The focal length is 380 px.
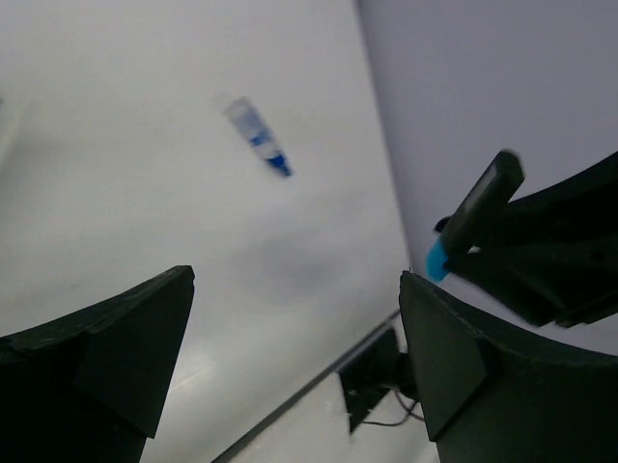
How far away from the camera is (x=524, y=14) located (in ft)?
2.197

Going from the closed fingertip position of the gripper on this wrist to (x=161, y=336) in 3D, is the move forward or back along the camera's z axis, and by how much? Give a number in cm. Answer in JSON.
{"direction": "back", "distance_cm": 2.9}

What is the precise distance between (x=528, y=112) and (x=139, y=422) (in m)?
0.800

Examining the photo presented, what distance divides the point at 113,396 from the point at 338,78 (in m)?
0.739

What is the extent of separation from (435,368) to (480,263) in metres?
0.147

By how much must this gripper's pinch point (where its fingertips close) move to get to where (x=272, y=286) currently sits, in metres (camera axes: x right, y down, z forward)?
(-0.045, 0.057, 0.390)

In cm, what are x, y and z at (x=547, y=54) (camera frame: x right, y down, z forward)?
(42.1, -31.9, 66.3)

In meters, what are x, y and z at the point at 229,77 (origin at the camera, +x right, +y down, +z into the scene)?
(-0.111, -0.219, 0.524)

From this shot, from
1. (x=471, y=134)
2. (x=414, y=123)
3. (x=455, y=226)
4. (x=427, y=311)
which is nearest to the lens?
(x=427, y=311)

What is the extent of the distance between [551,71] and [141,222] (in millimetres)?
717

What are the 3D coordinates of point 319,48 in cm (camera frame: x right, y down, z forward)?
(1.9, -34.6, 70.0)

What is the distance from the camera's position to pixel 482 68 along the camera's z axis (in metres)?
0.729

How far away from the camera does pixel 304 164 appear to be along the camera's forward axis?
62.7 centimetres

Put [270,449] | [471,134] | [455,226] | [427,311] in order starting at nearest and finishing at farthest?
1. [427,311]
2. [455,226]
3. [270,449]
4. [471,134]

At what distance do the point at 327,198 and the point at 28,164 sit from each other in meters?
0.434

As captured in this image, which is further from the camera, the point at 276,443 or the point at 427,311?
the point at 276,443

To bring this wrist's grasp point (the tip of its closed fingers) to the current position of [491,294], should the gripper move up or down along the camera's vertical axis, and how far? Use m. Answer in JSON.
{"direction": "down", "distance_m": 0.022}

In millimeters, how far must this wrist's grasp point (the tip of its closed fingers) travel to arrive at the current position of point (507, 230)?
179

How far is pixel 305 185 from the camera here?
0.620 m

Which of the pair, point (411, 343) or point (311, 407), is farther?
point (311, 407)

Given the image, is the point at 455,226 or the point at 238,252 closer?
the point at 455,226

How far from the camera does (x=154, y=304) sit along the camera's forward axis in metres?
0.115

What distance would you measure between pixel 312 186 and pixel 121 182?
315 mm

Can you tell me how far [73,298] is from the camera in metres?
0.346

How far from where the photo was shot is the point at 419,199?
0.865 metres

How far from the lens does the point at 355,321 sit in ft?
2.246

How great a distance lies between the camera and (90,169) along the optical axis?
371mm
